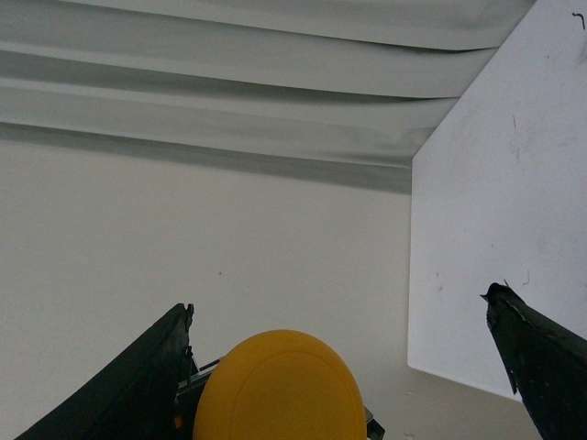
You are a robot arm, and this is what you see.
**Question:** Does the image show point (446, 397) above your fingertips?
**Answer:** no

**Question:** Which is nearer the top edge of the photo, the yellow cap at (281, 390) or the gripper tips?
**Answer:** the gripper tips

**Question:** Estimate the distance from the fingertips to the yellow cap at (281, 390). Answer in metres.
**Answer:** 0.028 metres

